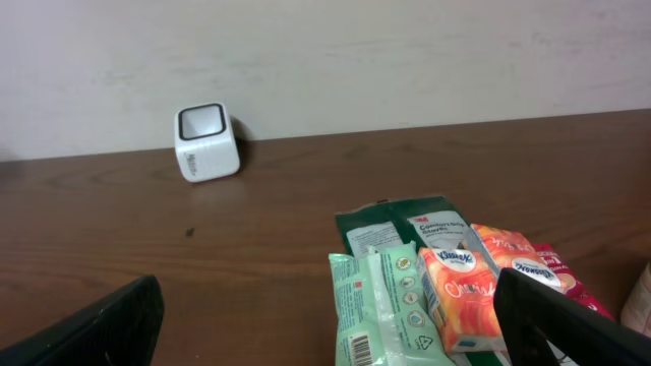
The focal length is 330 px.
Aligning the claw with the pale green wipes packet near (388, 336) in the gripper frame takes 4.6 cm to the right and 12.5 cm down.
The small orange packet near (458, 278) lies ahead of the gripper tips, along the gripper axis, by 12.3 cm.
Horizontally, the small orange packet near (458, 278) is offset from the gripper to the right.
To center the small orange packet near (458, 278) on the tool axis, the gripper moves 10.1 cm to the right and 9.7 cm down.
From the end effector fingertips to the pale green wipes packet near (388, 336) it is 16.4 cm.
